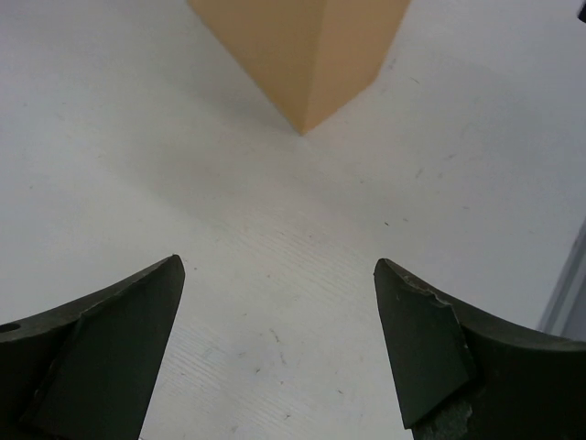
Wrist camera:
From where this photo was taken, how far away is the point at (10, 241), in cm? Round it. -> 35 cm
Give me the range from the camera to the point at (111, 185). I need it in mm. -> 362 mm
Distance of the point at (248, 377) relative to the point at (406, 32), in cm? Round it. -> 42 cm
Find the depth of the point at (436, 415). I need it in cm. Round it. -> 9 cm
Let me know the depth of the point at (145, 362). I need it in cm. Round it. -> 11 cm
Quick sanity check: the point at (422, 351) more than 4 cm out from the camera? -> yes
